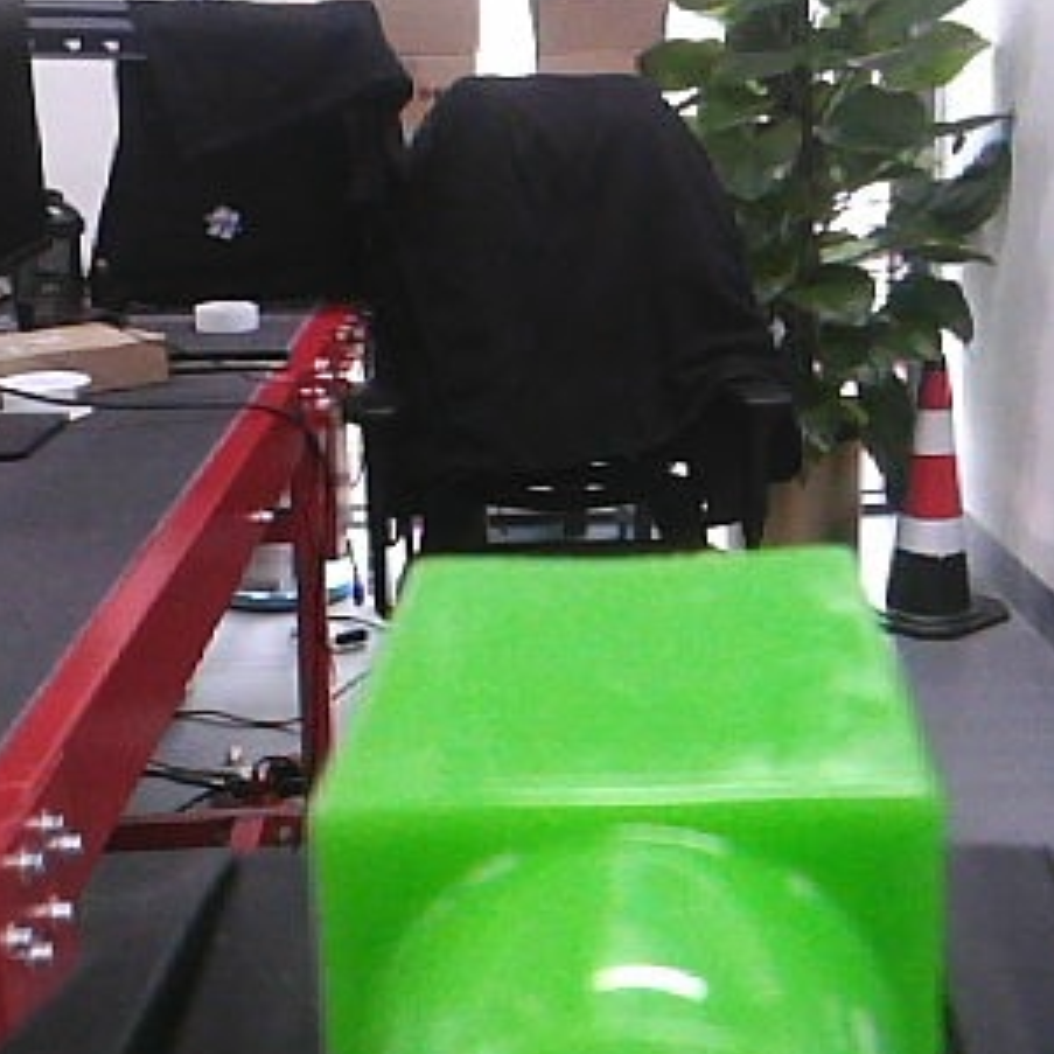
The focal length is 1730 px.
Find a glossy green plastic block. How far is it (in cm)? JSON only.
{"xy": [625, 824], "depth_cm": 8.6}
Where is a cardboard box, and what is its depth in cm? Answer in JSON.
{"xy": [110, 355], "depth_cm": 195.0}
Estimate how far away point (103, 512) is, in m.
1.447
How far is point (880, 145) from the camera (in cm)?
323.0
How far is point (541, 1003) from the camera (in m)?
0.078
